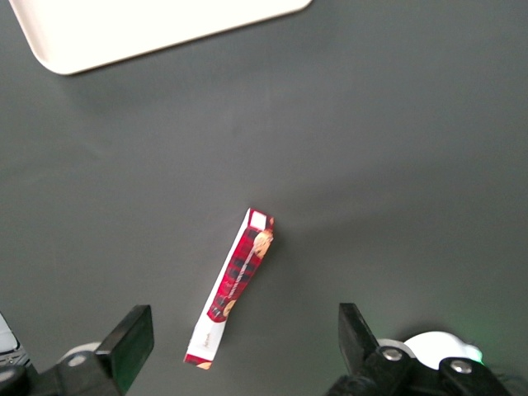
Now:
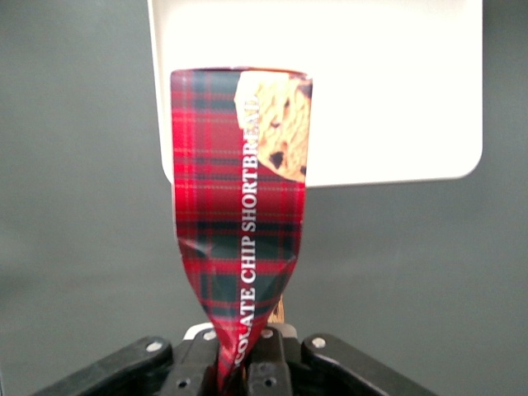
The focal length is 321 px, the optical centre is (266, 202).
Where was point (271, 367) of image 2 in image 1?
on the gripper
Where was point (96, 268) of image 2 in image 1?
[18, 165]
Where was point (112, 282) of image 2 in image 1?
[35, 174]
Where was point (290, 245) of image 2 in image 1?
moved
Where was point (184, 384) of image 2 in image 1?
on the gripper
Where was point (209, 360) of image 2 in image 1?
on the gripper
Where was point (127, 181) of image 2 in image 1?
[18, 85]
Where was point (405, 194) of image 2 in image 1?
[260, 54]
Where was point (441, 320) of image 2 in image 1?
[313, 160]
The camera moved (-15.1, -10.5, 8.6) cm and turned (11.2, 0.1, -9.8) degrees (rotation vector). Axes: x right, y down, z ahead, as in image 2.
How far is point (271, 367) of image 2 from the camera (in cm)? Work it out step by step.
In image 1: it moves with the camera, so can't triangulate
Depth by eye ≈ 9.0 cm
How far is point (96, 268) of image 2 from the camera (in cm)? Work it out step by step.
In image 1: (18, 165)
Lens distortion: small
Corrected for the turn = (18, 165) rotated by (-11.2, -0.1, 9.8) degrees = (26, 186)
Shift in y = 186 - 268 = -82 px
Pixels from centre = 186 - 202 = -16 px
Depth = (focal length * move down - pixels from centre * move ahead) / shift = (321 * (-10.5) - (-16) * 8.6) / (-82) = (-3370.5 - (-137.6)) / (-82) = -3232.9 / (-82) = 39.4 cm
